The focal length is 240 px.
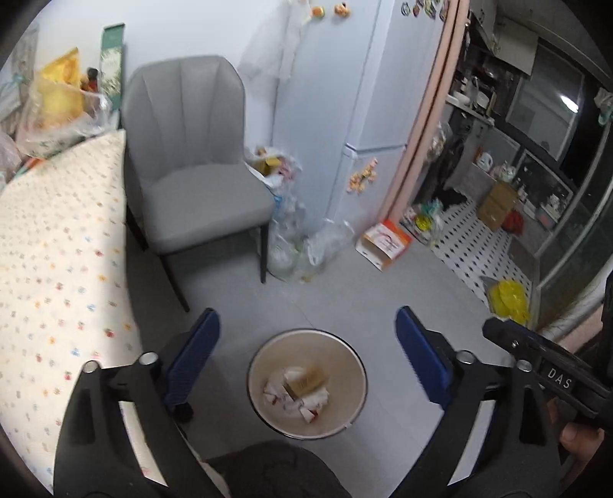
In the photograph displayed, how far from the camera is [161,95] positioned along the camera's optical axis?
0.604 meters

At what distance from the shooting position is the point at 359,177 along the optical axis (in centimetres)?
92.5

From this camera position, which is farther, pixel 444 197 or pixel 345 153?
pixel 444 197

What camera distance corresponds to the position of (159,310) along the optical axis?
839 mm

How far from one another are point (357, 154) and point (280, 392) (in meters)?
0.845

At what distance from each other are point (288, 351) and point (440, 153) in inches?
53.27

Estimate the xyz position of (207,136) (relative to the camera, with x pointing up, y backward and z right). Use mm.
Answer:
(428, -796, -387)

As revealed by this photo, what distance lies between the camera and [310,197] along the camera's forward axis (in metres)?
1.109

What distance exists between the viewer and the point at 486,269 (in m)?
1.402

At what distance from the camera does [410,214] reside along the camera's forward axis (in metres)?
1.457

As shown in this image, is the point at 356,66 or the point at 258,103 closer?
the point at 356,66

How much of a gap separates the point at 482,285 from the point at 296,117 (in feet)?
5.097

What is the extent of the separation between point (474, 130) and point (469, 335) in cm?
176.3

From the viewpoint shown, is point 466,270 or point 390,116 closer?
point 390,116

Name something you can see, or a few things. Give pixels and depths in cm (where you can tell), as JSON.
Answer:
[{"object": "crumpled white paper", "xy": [311, 402], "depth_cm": 56.2}, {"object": "round cream trash bin", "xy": [264, 367]}, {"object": "small brown cardboard box", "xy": [306, 377], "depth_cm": 60.8}]

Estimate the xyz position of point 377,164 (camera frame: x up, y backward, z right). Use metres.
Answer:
(0.361, -0.966, 0.317)

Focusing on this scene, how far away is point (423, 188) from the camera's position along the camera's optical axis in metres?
1.506

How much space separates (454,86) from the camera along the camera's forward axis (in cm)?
118.1
